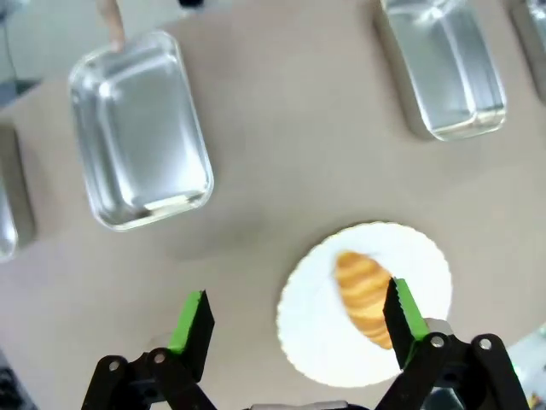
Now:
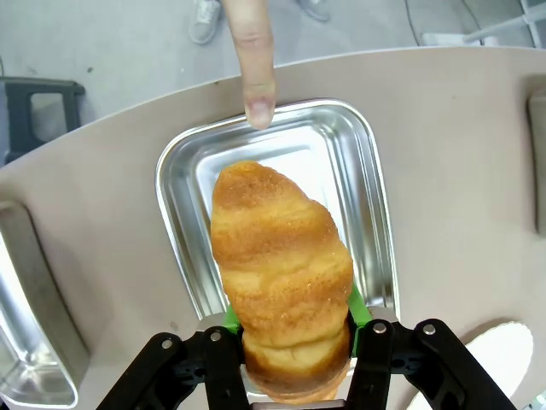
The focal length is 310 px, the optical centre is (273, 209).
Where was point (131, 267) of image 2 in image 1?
[64, 156]
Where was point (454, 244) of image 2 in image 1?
[295, 133]
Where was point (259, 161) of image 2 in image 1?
[135, 79]
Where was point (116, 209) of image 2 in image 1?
[60, 120]
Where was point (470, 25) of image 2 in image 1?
hidden
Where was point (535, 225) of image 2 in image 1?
[407, 125]
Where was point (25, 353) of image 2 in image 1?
out of view
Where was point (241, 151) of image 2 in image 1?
[125, 75]
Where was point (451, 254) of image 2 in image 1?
[294, 141]
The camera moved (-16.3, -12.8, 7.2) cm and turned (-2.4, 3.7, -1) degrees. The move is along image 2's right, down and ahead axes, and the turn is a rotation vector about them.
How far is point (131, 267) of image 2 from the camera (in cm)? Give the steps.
Same point in image 1: (64, 156)
Lens distortion: too large to triangulate
Estimated depth ≈ 22.4 cm
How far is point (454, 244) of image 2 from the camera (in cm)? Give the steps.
Same point in image 1: (295, 133)
Lens distortion: too large to triangulate
Estimated depth ≈ 25.1 cm
